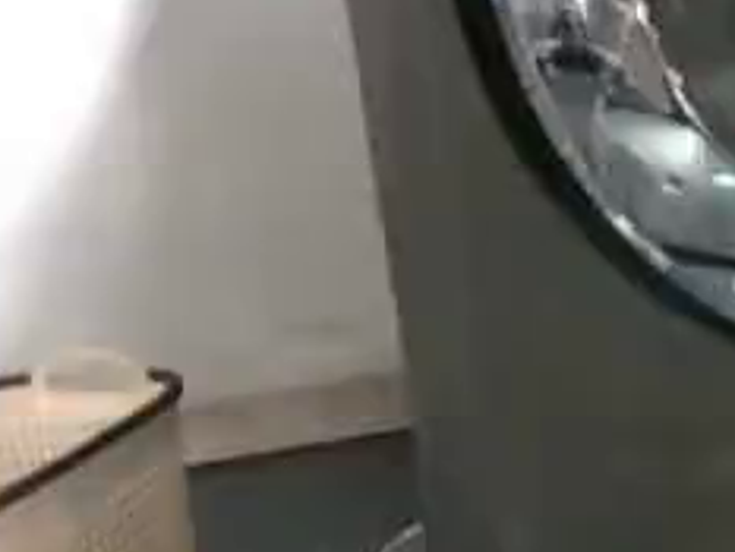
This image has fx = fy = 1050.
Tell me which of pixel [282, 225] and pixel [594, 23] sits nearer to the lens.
pixel [594, 23]
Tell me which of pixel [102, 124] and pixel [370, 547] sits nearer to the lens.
pixel [370, 547]
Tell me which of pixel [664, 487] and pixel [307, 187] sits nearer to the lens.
pixel [664, 487]
